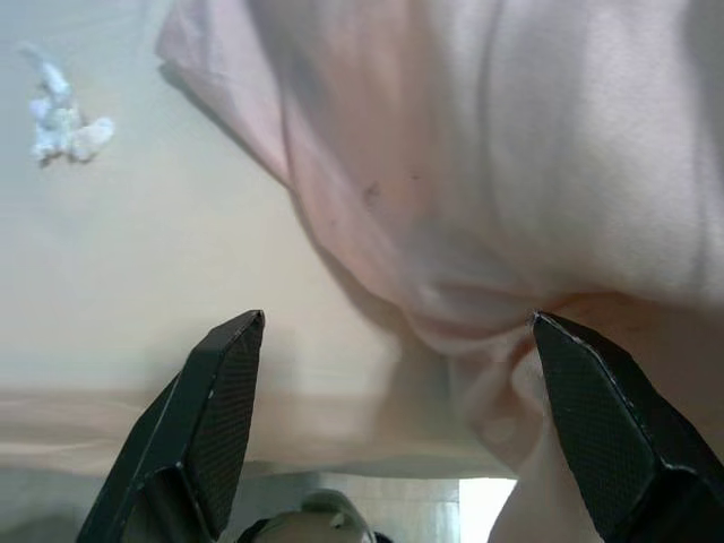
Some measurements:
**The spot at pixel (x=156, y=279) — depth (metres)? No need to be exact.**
0.22 m

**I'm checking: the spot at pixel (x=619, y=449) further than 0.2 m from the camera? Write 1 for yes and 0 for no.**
0

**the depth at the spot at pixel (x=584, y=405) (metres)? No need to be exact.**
0.09 m

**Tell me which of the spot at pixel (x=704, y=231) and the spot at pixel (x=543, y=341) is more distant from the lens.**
the spot at pixel (x=543, y=341)

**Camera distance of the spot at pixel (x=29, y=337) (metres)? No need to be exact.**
0.22 m

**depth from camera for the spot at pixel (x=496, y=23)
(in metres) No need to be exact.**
0.09 m

